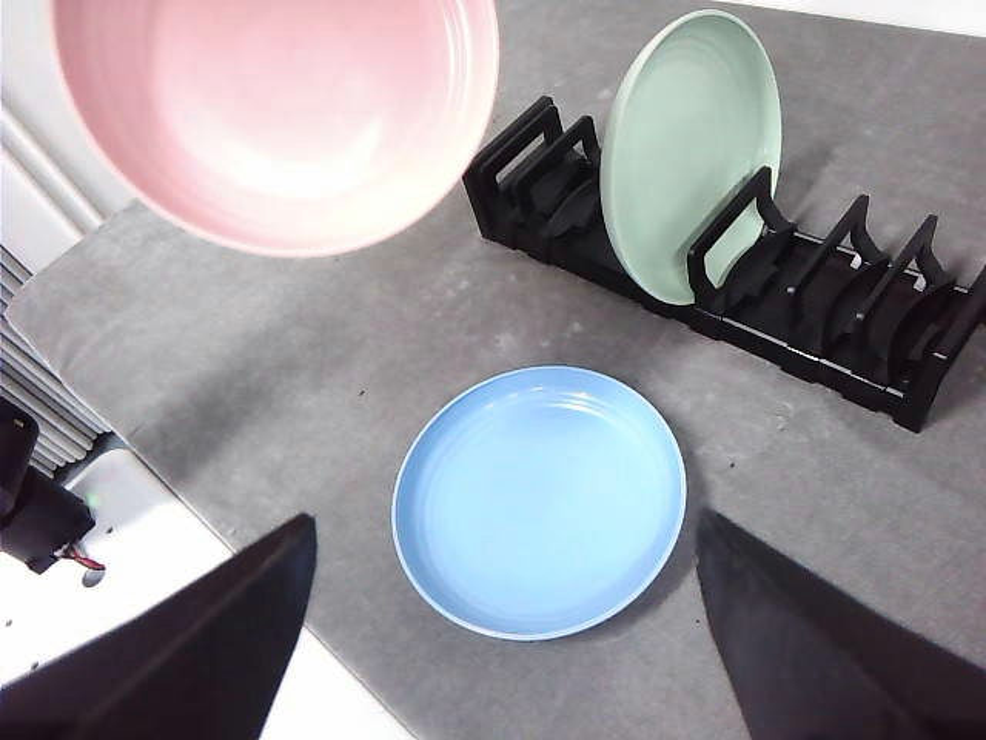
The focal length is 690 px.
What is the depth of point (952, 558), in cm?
39.9
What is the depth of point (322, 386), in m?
0.60
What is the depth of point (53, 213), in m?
1.41
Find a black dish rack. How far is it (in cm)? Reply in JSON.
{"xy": [771, 295], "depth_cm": 52.2}
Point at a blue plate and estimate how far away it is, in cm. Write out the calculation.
Position in the image: (541, 495)
Opposite edges: (392, 503), (686, 503)
Apparent size = 686 - 392 = 294 px
Real size ≈ 19.6 cm
Distance from the camera = focal length * real size / apparent size = 690 * 19.6 / 294 = 46.0 cm
